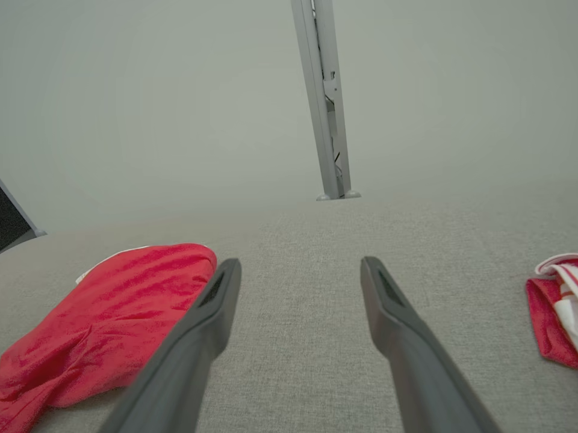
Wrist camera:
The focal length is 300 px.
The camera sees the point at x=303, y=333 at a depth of 22.1 centimetres.
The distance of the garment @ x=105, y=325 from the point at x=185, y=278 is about 6.9 centimetres.
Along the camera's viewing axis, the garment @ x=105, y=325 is 21.5 centimetres out.
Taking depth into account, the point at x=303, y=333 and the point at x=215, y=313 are 15.6 centimetres apart.
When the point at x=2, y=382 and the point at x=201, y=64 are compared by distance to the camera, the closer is the point at x=2, y=382.
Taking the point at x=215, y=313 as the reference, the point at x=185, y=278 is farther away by 18.4 centimetres.
